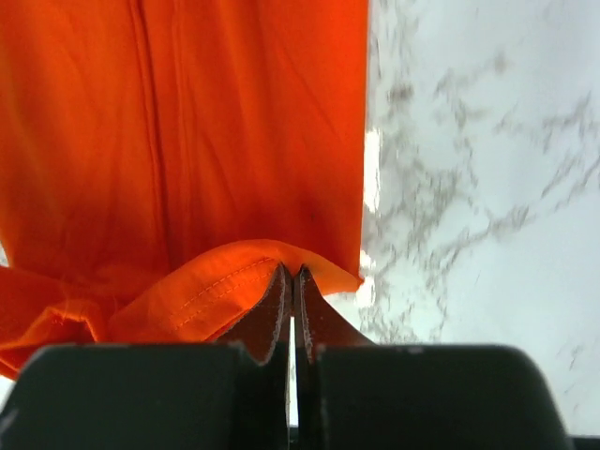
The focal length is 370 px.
Depth reading at the point at <485, 436>?
A) 0.6 centimeters
B) 2.9 centimeters
C) 6.4 centimeters
D) 1.3 centimeters
B) 2.9 centimeters
Depth reading at the point at <321, 221>?
A) 36.7 centimeters
B) 20.7 centimeters
B) 20.7 centimeters
Depth reading at the point at <364, 29>?
A) 11.0 centimeters
B) 17.5 centimeters
B) 17.5 centimeters
Depth reading at the point at <296, 220>?
A) 10.8 centimeters
B) 20.7 centimeters
B) 20.7 centimeters
Depth reading at the point at <37, 255>?
A) 22.2 centimeters
B) 13.4 centimeters
A) 22.2 centimeters
Depth reading at the point at <113, 275>?
A) 35.5 centimeters
B) 22.1 centimeters
B) 22.1 centimeters
